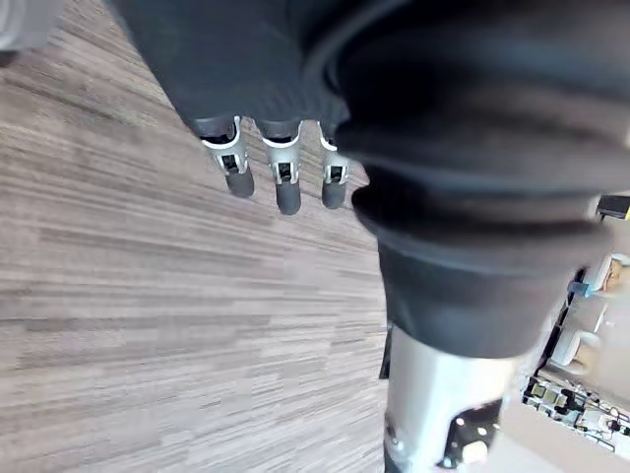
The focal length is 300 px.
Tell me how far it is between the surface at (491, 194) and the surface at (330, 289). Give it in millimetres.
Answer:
968 millimetres
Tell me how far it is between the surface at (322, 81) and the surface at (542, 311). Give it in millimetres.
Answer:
76 millimetres
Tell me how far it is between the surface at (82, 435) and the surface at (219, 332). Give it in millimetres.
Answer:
334 millimetres
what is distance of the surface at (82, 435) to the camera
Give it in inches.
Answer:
25 inches
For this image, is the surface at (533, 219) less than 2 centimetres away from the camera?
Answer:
no
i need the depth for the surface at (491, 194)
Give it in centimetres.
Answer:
6 centimetres
